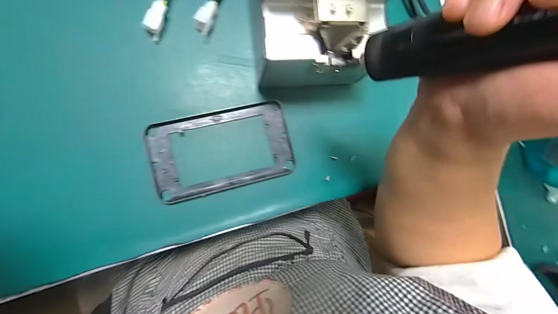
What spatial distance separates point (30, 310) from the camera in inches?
30.19

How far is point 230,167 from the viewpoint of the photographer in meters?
0.293

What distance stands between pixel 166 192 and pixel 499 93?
28.4 centimetres

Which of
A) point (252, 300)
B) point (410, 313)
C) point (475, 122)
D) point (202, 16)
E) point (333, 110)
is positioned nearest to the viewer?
point (475, 122)

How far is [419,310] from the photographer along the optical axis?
186mm

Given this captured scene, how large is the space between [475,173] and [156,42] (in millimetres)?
326

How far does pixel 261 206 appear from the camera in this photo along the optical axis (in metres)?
0.294

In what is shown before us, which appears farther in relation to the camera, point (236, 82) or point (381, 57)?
point (236, 82)

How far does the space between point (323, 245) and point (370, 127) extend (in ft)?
0.563

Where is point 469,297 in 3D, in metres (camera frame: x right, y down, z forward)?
(0.155, 0.115, 0.207)

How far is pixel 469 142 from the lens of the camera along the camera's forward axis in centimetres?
15.3

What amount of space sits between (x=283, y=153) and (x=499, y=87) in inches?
8.13

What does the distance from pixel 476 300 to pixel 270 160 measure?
0.223 m

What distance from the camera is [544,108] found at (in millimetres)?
113

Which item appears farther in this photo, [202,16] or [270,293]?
[202,16]

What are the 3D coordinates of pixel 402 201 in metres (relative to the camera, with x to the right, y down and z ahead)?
(0.111, 0.040, 0.229)

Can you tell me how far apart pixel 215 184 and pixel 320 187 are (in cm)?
12.4

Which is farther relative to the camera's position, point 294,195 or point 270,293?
point 294,195

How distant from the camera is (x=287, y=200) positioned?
29.7 cm

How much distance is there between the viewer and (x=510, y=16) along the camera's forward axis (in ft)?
0.350

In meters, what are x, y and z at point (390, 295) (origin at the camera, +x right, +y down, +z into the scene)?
(0.089, 0.111, 0.203)

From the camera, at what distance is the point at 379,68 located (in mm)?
159

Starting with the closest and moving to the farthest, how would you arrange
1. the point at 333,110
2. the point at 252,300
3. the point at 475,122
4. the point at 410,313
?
the point at 475,122
the point at 410,313
the point at 252,300
the point at 333,110
